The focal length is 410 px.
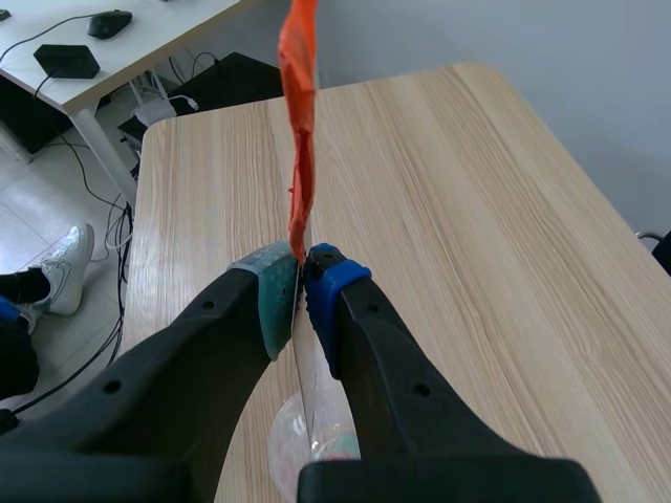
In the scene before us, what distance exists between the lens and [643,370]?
1.282ft

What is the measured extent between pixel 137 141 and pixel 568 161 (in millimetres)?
1078

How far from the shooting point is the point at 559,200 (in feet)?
1.71

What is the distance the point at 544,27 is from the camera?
81.5 centimetres

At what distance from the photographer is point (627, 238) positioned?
0.48 metres

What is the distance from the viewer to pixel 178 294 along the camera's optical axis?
47.6cm

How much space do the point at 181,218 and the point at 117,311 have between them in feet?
3.45

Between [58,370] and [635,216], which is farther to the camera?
[58,370]

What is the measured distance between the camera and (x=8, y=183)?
6.044 ft

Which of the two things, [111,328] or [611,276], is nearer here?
[611,276]

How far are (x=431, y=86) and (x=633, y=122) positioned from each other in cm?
43.9

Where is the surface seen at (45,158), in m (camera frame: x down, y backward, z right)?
(-0.433, -1.931, -1.415)

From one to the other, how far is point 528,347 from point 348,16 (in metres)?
1.18

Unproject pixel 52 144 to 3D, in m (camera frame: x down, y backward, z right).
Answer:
(-0.518, -1.991, -1.423)

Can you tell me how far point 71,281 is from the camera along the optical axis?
1.37 m

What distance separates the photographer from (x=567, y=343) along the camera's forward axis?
1.352 feet

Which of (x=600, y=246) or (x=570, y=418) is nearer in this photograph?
(x=570, y=418)
